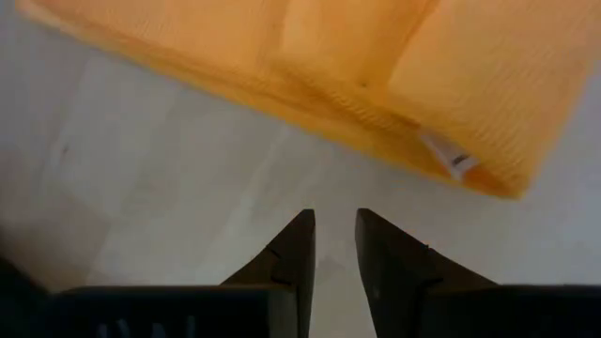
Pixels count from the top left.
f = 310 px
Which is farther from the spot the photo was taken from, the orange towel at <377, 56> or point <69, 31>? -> point <69, 31>
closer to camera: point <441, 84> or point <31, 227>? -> point <441, 84>
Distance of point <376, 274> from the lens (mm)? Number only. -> 78
